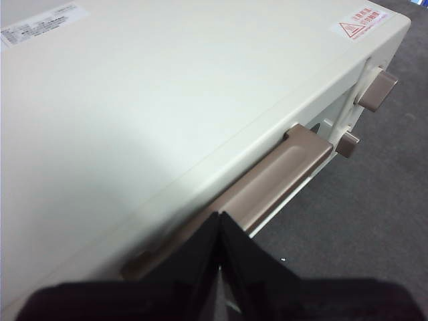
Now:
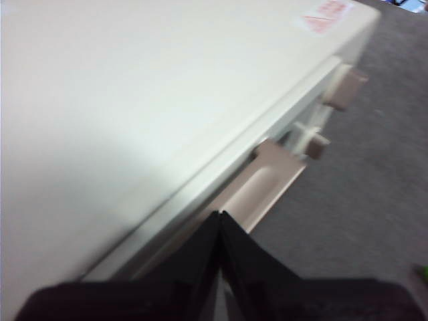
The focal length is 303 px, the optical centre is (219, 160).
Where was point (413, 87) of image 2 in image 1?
out of view
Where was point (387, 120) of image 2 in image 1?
[419, 124]
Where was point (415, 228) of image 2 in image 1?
out of view
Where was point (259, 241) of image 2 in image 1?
[289, 233]
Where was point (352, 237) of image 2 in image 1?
[379, 234]
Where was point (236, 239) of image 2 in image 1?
on the gripper
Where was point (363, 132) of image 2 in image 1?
[394, 134]
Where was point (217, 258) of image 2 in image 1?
on the gripper
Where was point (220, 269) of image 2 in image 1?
on the gripper
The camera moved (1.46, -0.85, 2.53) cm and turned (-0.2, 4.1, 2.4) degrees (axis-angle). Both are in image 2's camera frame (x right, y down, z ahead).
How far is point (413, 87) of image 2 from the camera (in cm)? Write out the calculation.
Match in image 1: out of view, so can't triangulate
Estimated depth ≈ 45.9 cm
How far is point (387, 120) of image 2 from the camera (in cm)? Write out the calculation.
Match in image 1: (419, 124)
Lens distortion: small
Without the rotation = (419, 124) rotated by (0.2, -4.1, -2.4) degrees = (388, 117)
Parallax in y = 117 - 120 = -3 px, too small to triangulate
Estimated depth ≈ 42.0 cm
